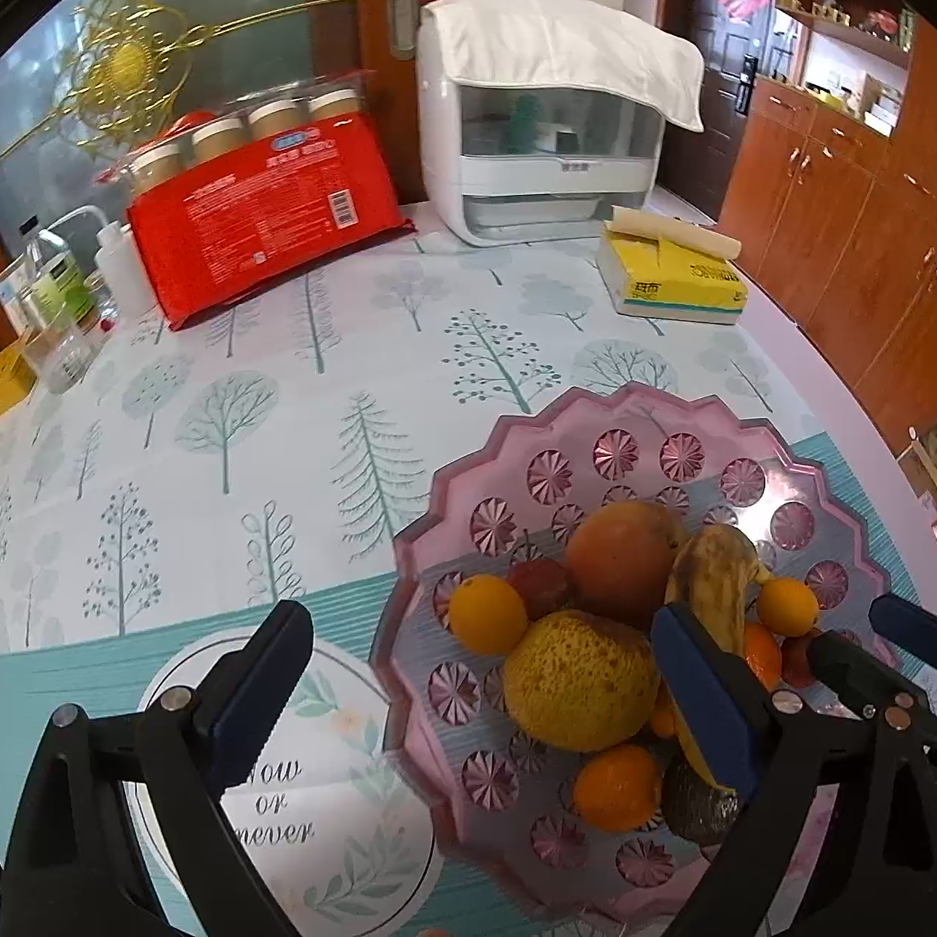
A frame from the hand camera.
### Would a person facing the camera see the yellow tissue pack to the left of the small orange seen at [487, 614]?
yes

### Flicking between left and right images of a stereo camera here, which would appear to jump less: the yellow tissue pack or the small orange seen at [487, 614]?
the yellow tissue pack

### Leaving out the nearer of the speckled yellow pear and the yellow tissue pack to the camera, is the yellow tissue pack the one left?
yes

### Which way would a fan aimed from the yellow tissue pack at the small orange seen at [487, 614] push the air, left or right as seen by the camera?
left

